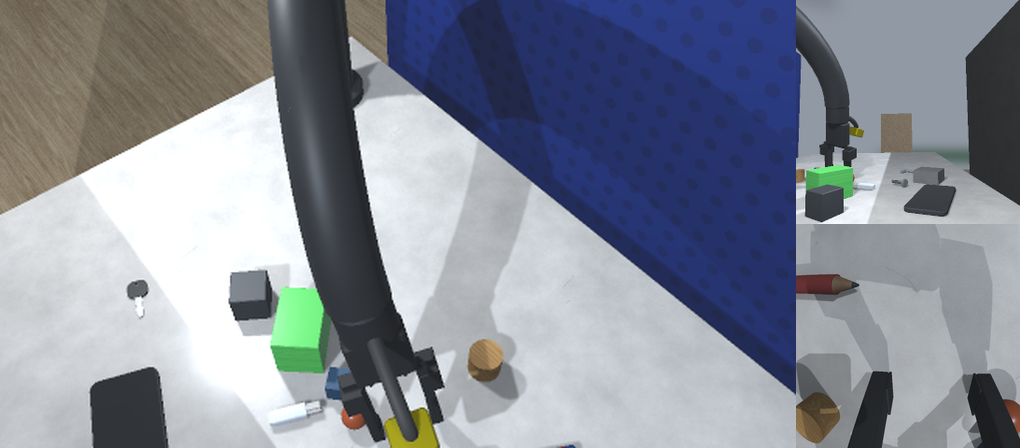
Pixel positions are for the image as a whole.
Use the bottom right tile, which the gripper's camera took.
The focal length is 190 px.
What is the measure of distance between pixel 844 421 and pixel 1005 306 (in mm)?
162

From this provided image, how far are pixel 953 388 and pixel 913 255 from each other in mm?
92

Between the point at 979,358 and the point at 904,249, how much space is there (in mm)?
85

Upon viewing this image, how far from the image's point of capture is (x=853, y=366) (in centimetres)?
13.9

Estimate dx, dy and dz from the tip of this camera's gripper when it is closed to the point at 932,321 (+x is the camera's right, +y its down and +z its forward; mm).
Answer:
(0, -42, 0)

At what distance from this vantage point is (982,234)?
0.098 meters

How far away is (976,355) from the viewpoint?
116 mm

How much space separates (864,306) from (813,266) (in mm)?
57

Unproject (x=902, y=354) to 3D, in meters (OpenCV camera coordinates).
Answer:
(-0.004, 0.012, 0.127)

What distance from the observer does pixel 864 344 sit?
132 millimetres

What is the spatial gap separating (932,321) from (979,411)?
0.062 meters

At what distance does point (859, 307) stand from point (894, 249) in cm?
4.6

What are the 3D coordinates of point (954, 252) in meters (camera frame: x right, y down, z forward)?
(0.028, -0.051, 0.105)

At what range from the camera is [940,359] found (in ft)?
0.400

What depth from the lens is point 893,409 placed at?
0.139 metres

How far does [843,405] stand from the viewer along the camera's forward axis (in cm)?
15.1

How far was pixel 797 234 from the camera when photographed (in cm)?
12.6

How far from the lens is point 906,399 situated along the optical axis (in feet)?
0.442

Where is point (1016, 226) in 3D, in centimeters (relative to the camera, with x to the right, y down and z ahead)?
(6.8, -7.0, 9.2)
